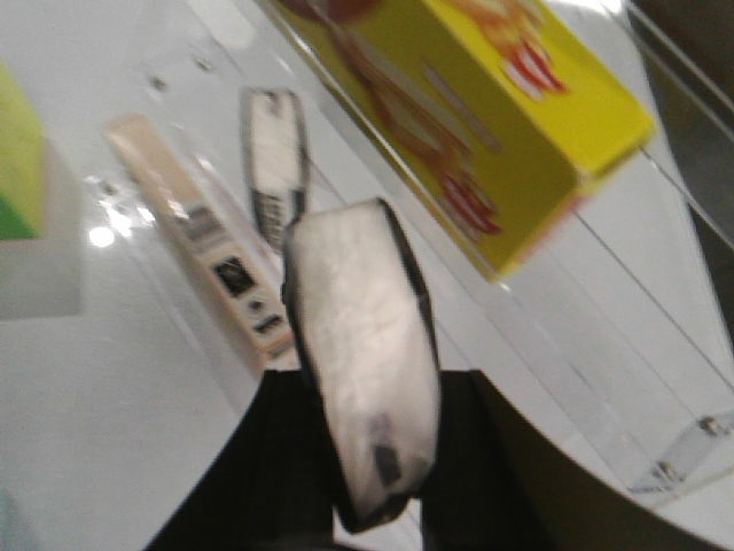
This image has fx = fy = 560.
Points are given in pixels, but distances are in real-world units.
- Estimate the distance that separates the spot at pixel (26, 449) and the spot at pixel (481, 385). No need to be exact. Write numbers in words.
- Three hundred nineteen millimetres
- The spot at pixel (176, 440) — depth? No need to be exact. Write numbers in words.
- Three hundred forty-three millimetres
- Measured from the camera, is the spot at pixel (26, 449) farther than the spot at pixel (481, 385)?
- Yes
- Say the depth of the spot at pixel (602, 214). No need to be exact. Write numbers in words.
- Four hundred sixty-five millimetres
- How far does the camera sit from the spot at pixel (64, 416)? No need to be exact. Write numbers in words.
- Three hundred thirty-seven millimetres
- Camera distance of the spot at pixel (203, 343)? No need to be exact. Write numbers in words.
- Three hundred sixty-seven millimetres
